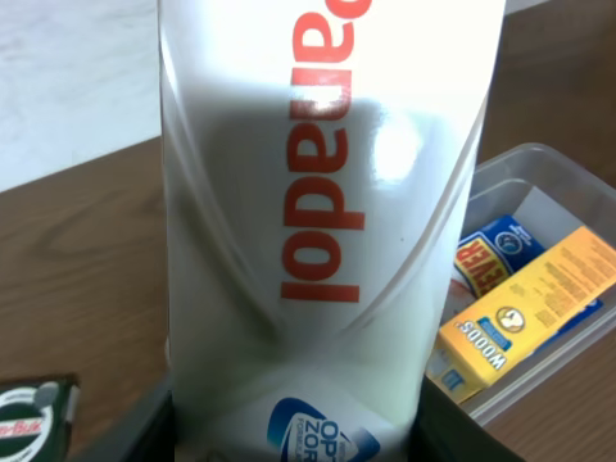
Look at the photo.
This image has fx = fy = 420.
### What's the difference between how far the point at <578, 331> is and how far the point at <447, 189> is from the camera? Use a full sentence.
Subtracting the depth of the point at <447, 189> from that of the point at <578, 331> gives 20.2 cm.

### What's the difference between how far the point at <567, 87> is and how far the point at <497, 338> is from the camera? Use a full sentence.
Subtracting the depth of the point at <497, 338> from that of the point at <567, 87> gives 30.2 cm.

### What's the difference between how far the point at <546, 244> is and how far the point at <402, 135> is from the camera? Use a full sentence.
Subtracting the depth of the point at <402, 135> from that of the point at <546, 244> gives 28.2 cm.

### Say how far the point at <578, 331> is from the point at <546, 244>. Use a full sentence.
The Euclidean distance from the point at <578, 331> to the point at <546, 244> measures 9.6 cm.

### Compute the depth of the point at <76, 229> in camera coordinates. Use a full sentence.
The camera sees the point at <76, 229> at a depth of 40.2 cm.

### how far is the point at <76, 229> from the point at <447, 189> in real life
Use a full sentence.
The point at <447, 189> and the point at <76, 229> are 42.3 cm apart.

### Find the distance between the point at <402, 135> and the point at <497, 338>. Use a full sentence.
The straight-line distance between the point at <402, 135> and the point at <497, 338> is 22.5 cm.

